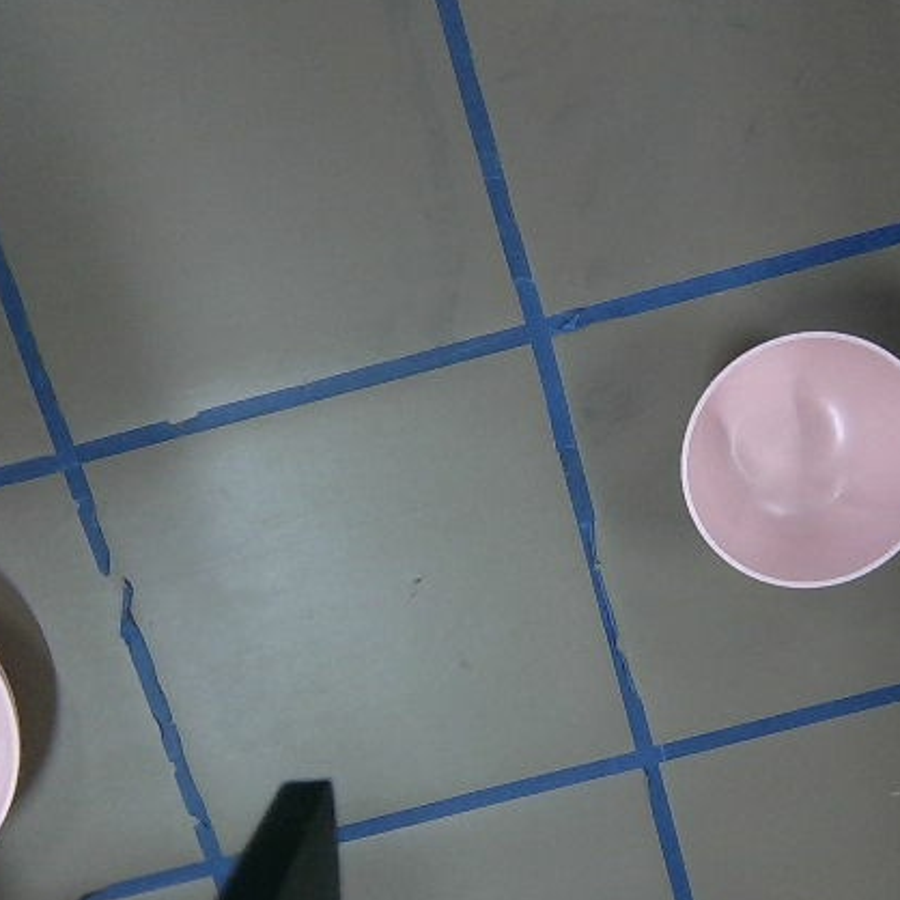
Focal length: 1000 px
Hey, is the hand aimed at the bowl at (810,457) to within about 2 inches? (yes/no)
No
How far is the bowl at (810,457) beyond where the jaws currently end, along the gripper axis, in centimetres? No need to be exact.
Roughly 35 centimetres ahead of the tips.
